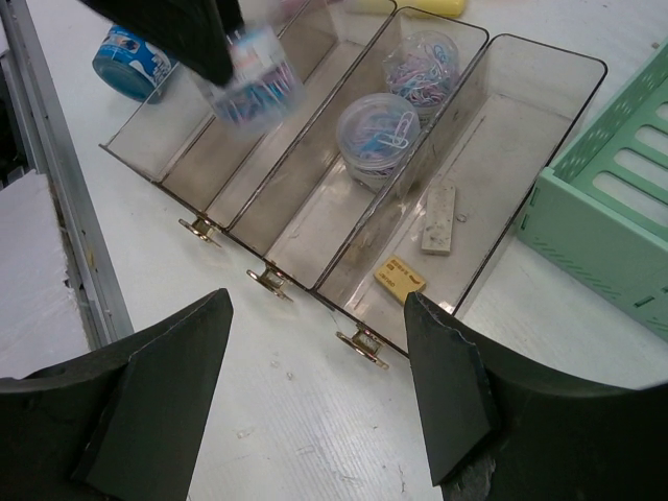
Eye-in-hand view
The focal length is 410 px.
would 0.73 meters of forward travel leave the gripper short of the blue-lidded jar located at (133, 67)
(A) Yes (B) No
(B)

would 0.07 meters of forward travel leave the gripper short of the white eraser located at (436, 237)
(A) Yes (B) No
(A)

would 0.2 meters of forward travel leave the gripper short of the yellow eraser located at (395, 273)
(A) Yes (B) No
(B)

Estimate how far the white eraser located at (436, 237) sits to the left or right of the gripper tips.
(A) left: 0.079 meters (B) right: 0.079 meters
(B)

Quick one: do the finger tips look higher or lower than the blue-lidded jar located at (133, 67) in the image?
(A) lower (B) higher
(A)

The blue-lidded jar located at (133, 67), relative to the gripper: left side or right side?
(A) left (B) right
(A)

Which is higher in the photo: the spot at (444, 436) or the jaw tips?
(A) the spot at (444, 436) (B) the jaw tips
(B)

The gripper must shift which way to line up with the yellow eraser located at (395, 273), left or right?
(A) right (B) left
(A)

